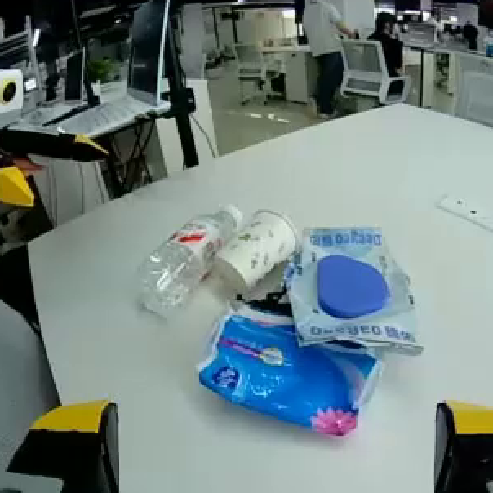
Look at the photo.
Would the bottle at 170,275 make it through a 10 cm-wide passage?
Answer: Yep.
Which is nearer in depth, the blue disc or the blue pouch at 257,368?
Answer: blue pouch
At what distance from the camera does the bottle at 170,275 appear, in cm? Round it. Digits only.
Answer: 36
